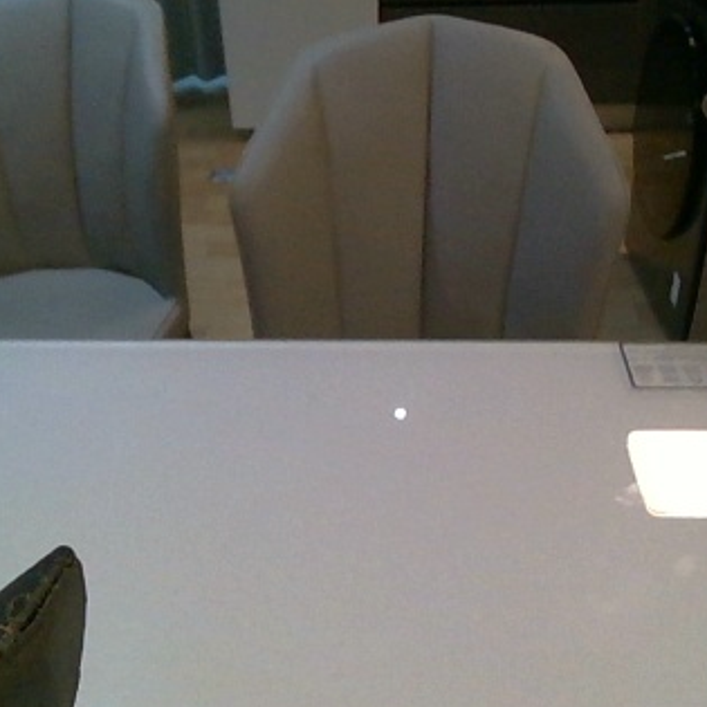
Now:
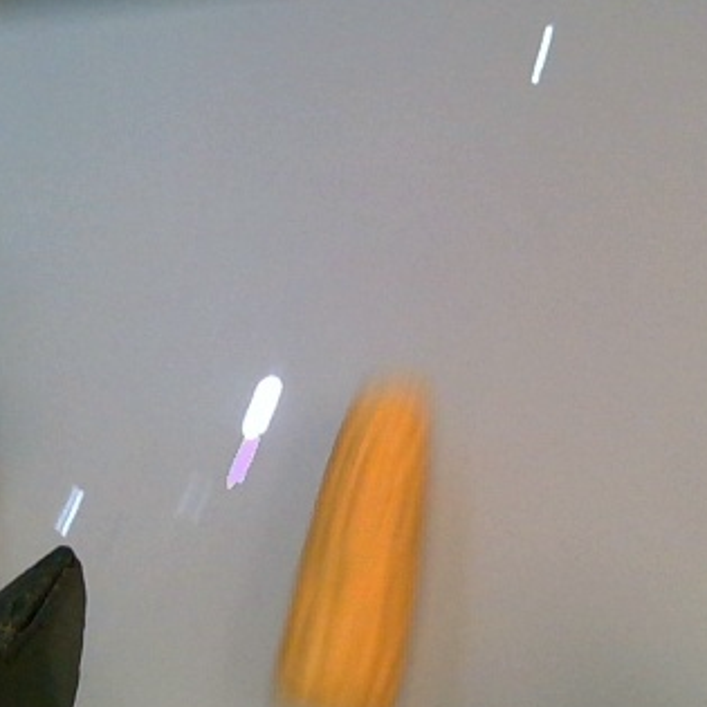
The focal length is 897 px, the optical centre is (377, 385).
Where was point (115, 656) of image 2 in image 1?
out of view
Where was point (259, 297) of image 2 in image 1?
[104, 642]
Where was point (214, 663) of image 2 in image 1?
out of view
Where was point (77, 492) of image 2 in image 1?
out of view
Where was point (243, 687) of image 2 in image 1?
out of view
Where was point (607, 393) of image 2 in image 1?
out of view
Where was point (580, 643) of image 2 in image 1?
out of view
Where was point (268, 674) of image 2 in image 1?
out of view
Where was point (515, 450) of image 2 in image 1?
out of view
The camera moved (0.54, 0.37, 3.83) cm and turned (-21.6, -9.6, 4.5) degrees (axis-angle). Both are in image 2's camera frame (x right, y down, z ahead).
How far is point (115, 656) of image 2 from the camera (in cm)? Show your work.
In image 1: out of view, so can't triangulate
Depth ≈ 41.5 cm
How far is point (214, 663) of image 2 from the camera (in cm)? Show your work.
In image 1: out of view, so can't triangulate
Depth ≈ 40.4 cm
